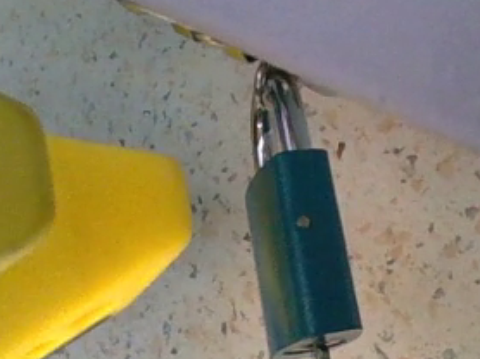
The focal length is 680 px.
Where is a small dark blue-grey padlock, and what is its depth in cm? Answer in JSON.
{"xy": [304, 278], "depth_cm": 8.2}
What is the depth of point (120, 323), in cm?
18.6
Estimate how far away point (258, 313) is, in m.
0.16
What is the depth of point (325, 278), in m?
0.08
